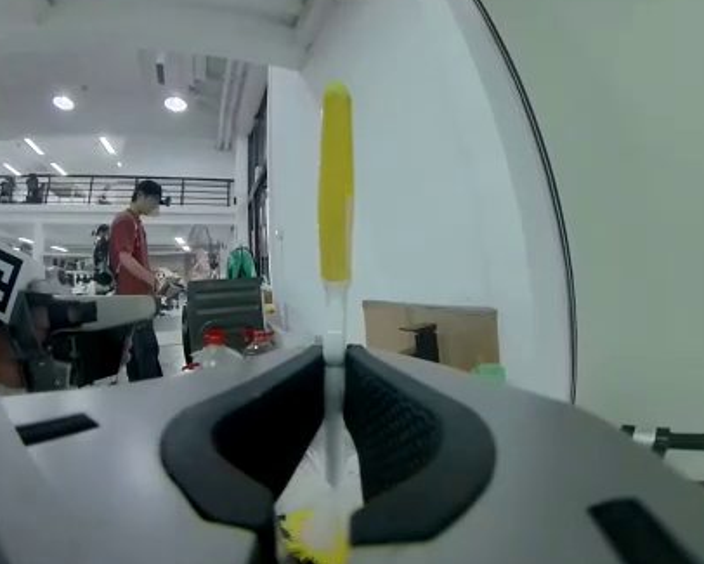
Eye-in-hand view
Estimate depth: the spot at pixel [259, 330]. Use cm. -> Roughly 168.7 cm.
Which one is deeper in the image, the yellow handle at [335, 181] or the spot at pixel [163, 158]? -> Looks like the spot at pixel [163, 158].
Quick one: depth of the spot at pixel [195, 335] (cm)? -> Maybe 151.4 cm.
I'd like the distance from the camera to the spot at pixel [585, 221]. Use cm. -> The depth is 53.4 cm.
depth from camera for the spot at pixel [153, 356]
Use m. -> Around 1.451 m.
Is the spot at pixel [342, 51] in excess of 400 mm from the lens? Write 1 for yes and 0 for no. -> 1
